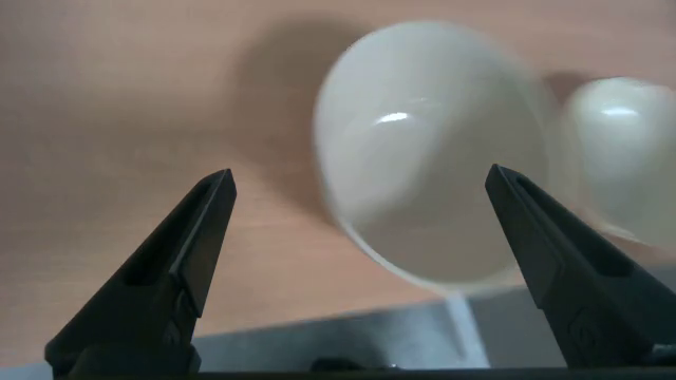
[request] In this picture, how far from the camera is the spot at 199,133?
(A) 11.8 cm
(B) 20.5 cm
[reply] (B)
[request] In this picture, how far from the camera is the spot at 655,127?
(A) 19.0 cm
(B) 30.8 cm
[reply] (B)
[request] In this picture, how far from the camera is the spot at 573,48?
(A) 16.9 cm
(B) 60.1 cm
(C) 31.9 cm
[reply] (C)
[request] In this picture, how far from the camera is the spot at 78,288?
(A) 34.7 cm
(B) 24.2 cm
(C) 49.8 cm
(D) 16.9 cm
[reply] (D)
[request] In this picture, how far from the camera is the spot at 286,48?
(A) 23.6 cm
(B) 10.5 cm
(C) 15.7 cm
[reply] (A)
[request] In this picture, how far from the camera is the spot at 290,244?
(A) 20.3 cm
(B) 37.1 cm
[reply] (A)
